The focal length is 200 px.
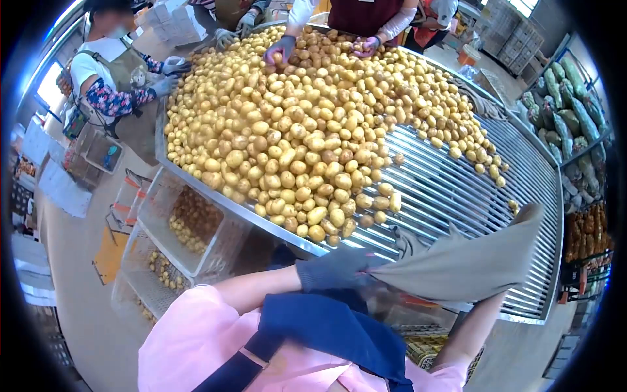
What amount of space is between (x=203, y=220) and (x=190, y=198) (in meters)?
0.174

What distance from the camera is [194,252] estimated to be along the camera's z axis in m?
0.942

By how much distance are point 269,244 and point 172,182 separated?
715 millimetres

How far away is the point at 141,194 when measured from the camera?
0.751 metres

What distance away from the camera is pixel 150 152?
2.291 feet

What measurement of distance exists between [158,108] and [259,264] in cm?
117.8

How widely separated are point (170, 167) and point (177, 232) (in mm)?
584

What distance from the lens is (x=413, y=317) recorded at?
118.2cm

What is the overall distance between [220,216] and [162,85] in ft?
2.495

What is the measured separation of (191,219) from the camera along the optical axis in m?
1.044

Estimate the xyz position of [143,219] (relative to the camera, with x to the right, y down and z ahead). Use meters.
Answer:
(-0.905, 0.155, 0.781)

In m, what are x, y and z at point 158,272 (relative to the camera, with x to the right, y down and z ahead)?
(-0.964, 0.509, 0.901)

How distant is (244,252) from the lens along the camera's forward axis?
1193 millimetres

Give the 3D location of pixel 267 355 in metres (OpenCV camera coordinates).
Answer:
(-0.051, 0.180, 0.162)

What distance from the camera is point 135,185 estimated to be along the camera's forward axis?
0.750m

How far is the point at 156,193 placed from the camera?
0.856 meters

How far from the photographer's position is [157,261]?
3.020 feet
